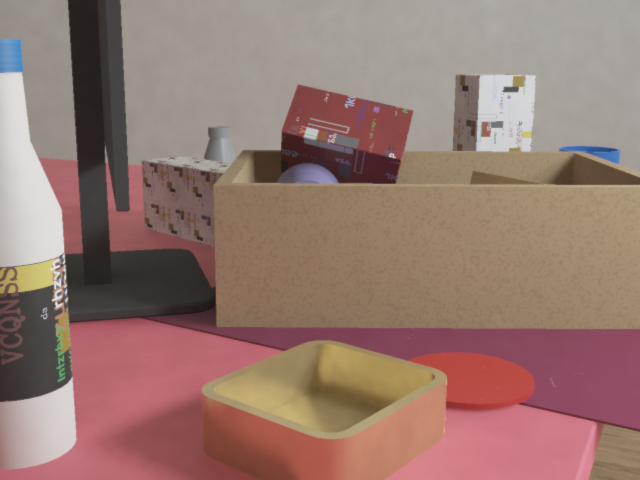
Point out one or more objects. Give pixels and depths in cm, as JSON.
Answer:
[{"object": "tray", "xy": [324, 403], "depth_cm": 52.9}, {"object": "box", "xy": [345, 136], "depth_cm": 81.5}]

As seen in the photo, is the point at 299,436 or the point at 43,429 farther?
the point at 43,429

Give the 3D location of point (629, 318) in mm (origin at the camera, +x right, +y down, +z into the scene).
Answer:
(259, 66, 680)

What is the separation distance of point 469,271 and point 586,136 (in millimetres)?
3557

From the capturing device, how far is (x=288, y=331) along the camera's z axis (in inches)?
26.44

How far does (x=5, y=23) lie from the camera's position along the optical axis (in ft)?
12.353

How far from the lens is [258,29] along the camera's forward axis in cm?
381.4

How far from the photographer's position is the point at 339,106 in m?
0.834

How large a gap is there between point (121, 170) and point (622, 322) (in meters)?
0.436

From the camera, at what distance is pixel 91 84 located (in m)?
0.730

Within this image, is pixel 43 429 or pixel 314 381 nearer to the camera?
pixel 43 429

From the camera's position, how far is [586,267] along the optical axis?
0.671 metres

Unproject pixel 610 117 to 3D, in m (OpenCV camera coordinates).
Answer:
(1.418, -0.598, 3.968)

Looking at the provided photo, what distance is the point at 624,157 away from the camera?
4014mm

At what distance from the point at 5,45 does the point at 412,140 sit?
3.611 meters

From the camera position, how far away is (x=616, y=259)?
669 mm

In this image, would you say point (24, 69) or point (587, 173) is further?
point (24, 69)

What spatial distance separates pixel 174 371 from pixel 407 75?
3453 mm
